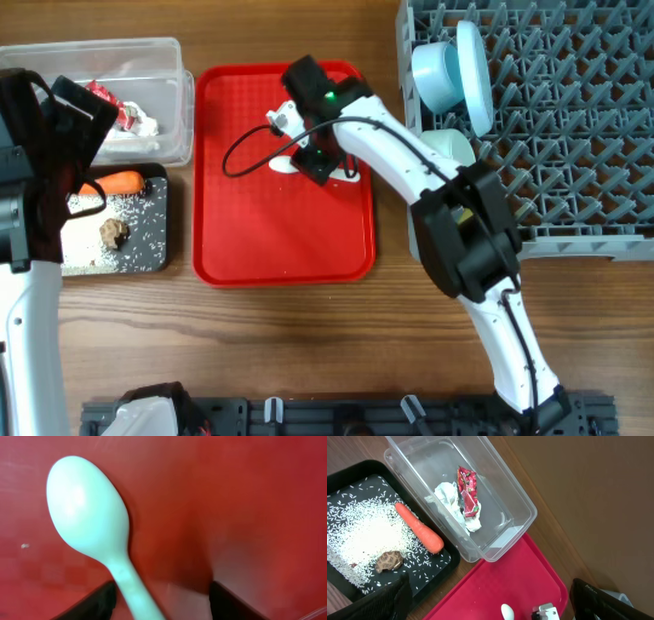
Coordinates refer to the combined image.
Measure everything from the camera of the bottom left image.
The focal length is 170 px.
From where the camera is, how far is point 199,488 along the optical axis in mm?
84

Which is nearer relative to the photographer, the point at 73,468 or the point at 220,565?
the point at 73,468

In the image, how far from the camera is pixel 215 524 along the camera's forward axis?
0.09 metres

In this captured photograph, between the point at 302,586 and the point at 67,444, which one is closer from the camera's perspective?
the point at 67,444

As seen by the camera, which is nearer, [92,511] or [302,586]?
[92,511]

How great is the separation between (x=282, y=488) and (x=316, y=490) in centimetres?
1.8

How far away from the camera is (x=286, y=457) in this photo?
8.1 centimetres

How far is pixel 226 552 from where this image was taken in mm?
93

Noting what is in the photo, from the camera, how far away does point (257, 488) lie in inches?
3.34

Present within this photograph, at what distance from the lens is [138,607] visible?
0.315 feet

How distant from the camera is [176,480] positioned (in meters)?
0.08

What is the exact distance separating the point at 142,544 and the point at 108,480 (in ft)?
0.12

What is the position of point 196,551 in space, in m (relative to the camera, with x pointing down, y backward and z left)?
(0.014, -0.093, -0.019)

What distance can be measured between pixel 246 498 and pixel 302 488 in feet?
0.10

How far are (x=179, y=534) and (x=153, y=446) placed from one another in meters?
0.05

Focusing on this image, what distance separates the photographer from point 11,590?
9.6cm

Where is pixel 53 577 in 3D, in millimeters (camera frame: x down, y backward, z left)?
(29, -95, 62)
